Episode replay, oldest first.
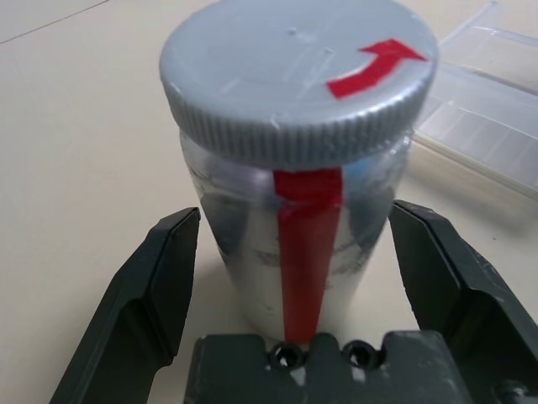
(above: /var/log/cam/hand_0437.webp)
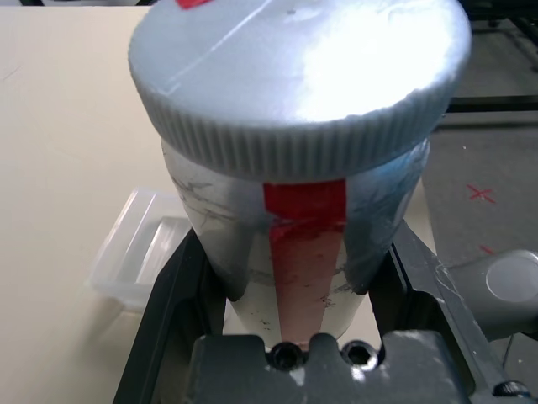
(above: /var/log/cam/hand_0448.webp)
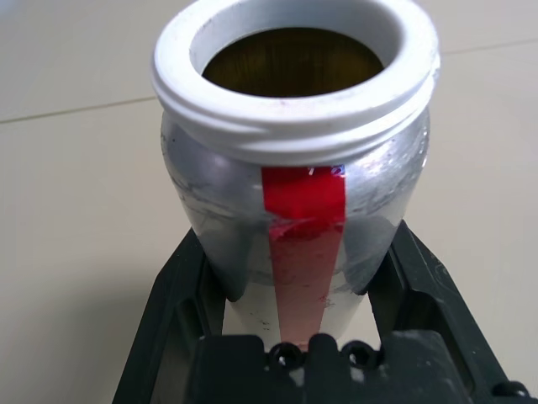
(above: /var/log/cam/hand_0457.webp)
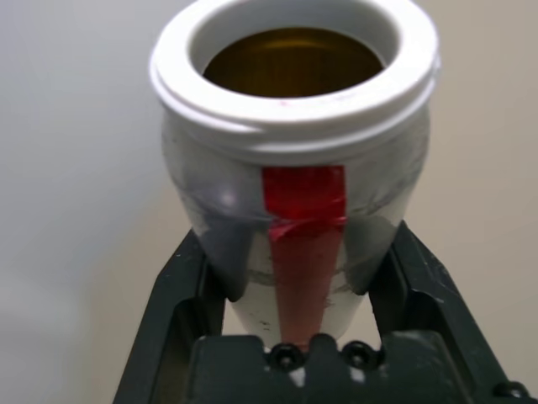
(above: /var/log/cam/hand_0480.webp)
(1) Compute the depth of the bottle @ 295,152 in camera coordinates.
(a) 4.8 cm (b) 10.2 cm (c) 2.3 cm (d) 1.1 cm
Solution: (a) 4.8 cm
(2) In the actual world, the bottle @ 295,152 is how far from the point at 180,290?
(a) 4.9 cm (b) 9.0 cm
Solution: (a) 4.9 cm
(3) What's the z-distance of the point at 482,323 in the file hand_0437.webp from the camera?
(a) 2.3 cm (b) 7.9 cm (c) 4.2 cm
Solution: (b) 7.9 cm
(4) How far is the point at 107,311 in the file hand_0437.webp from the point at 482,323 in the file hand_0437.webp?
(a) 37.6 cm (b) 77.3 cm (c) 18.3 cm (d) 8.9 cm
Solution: (d) 8.9 cm
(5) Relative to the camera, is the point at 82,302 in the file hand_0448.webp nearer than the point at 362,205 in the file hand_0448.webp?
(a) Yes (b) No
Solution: (b) No
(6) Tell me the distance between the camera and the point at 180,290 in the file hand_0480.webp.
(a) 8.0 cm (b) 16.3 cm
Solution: (a) 8.0 cm
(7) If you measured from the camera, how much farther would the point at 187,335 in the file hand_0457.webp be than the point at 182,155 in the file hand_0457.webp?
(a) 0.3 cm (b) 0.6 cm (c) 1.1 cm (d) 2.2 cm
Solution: (d) 2.2 cm
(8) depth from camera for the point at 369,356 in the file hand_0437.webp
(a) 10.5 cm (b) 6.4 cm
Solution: (b) 6.4 cm
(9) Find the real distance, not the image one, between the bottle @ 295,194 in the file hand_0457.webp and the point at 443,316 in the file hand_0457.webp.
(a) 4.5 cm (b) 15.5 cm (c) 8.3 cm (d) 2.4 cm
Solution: (a) 4.5 cm
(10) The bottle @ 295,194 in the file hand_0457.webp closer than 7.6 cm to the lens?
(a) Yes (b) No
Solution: (a) Yes
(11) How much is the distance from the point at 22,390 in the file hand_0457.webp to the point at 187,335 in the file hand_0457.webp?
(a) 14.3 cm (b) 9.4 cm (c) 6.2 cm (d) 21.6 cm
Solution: (a) 14.3 cm
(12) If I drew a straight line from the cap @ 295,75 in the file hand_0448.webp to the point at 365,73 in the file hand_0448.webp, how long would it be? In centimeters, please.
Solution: 1.0 cm.
